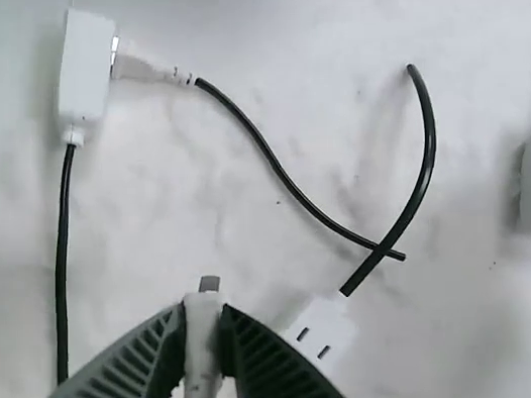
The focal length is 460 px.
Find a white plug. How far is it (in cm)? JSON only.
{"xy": [85, 68], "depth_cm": 17.2}
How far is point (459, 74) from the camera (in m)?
0.20
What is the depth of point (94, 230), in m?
0.21
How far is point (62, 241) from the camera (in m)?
0.20
